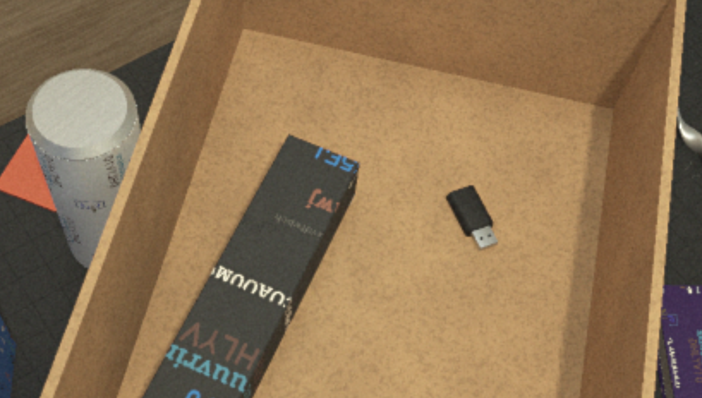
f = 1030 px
Q1. The plug at pixel (472,217) is it farther from camera than point (38,60)? Yes or no?
A1. No

Q2. How far does the can at pixel (83,150) lie from the point of view of this shot?
A2. 48.2 cm

Q3. If I'm looking through this camera, how far away is point (133,7)?
A3. 104.7 cm

Q4. Quick one: depth of point (242,361)?
A4. 53.3 cm

Q5. Kindly provide the distance between the can at pixel (83,150) and point (38,60).
A5. 58.0 cm

